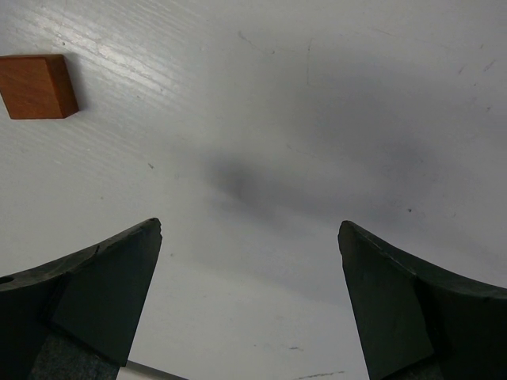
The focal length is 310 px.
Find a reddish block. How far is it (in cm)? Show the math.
Location: (37, 85)
Edges: (38, 54), (40, 118)
Apparent size = √((40 - 38)² + (118 - 54)²) = 64 px
Real size ≈ 3.1 cm
Depth = focal length × real size / apparent size = 310 × 3.1 / 64 = 15.0 cm
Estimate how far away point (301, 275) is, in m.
0.23
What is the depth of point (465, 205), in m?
0.20
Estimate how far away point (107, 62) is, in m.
0.16
